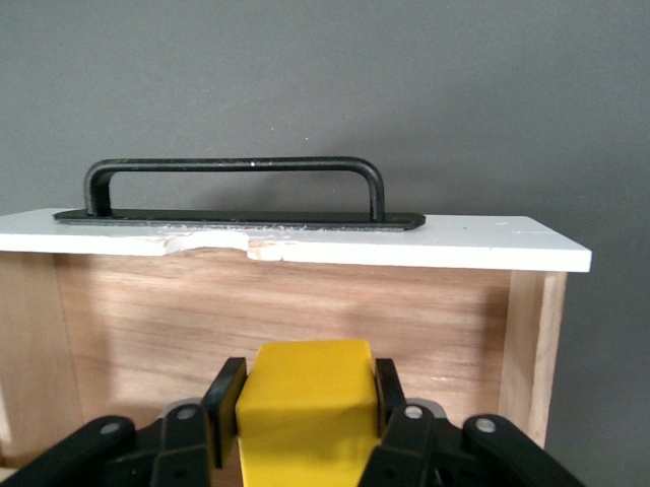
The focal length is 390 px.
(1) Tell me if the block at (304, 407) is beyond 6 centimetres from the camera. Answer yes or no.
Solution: Yes.
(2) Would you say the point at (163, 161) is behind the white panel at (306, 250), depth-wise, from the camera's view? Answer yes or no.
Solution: Yes.
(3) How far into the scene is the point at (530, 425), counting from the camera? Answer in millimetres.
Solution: About 188 millimetres from the camera.
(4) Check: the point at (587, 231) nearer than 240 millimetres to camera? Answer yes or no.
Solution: No.
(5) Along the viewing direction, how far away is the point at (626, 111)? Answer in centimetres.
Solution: 29.2 centimetres, roughly.
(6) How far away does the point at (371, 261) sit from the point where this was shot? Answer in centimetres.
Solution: I'd estimate 16.0 centimetres.
